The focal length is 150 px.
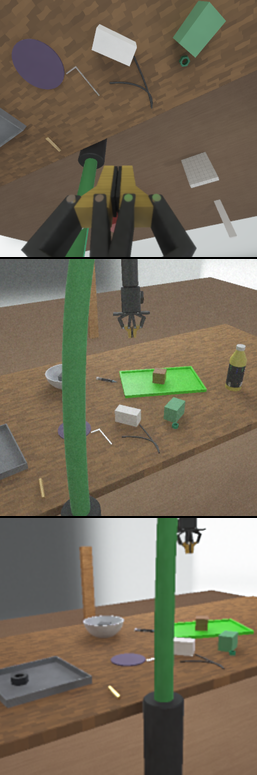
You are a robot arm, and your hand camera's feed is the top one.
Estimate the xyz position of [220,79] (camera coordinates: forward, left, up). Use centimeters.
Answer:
(38.1, -22.5, 11.7)

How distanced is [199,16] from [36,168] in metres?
0.65

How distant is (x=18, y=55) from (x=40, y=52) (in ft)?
0.15

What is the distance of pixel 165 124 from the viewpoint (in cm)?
156.1

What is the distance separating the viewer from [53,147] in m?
0.51

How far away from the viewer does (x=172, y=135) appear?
5.434ft

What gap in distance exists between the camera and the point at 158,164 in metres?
1.97

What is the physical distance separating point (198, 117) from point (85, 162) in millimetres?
1317

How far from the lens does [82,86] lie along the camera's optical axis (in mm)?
386

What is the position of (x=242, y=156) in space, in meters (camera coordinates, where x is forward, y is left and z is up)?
(1.906, -1.457, -0.371)

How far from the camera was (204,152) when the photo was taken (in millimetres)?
1823

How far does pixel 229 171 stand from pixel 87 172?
91.16 inches

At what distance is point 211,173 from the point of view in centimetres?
161.0

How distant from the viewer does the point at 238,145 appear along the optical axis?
1.77 m

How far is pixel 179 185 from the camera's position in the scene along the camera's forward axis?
90.77 inches

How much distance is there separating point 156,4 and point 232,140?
1862 millimetres

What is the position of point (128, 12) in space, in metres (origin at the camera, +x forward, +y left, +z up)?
(0.301, -0.001, 0.209)
